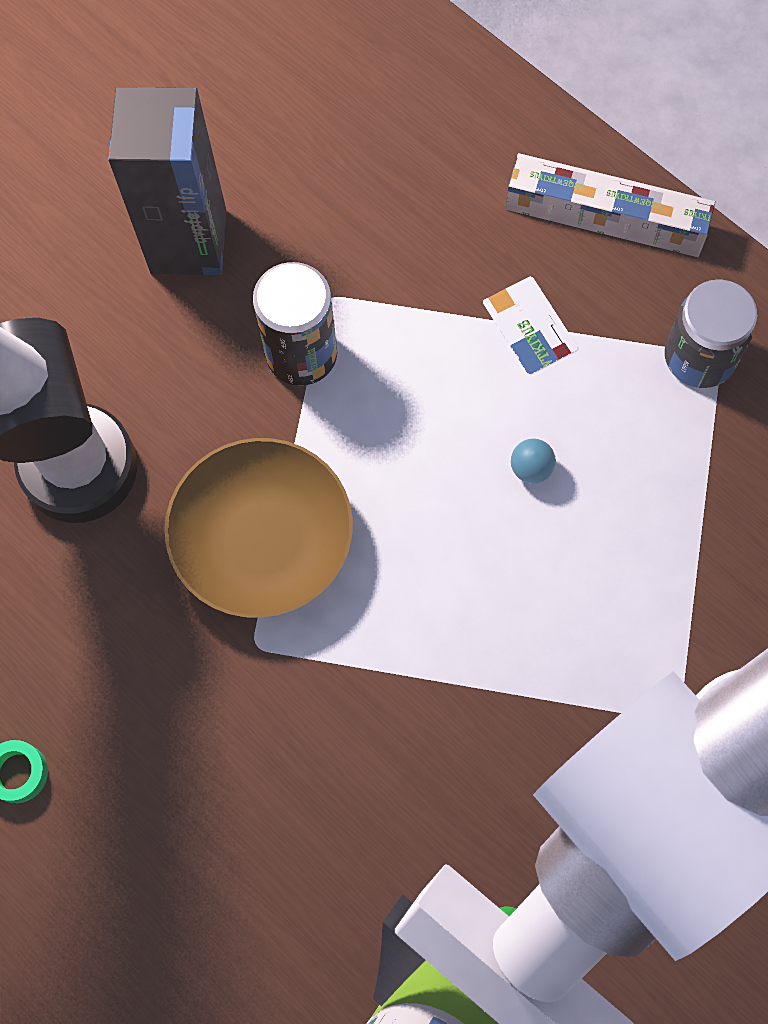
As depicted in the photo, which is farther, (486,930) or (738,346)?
(738,346)

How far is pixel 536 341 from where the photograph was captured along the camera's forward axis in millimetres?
1324

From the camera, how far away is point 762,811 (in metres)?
0.68

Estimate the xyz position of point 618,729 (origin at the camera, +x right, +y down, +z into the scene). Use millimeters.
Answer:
(113, 105, 692)

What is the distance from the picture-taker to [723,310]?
4.023ft

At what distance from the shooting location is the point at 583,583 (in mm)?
1252

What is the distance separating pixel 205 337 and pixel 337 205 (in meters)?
0.18

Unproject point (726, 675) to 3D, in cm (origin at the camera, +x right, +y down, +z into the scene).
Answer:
(28.5, 13.6, 119.2)

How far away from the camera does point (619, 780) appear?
0.69 m

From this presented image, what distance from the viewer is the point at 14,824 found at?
3.928 feet

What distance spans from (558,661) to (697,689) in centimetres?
12.0

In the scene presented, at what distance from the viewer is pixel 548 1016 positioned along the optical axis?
765 mm

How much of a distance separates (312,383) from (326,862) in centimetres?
42.7

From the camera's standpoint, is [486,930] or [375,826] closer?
[486,930]

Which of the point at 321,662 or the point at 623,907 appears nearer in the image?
the point at 623,907

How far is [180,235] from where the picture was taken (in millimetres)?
1280

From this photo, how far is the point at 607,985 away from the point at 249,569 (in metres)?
0.46
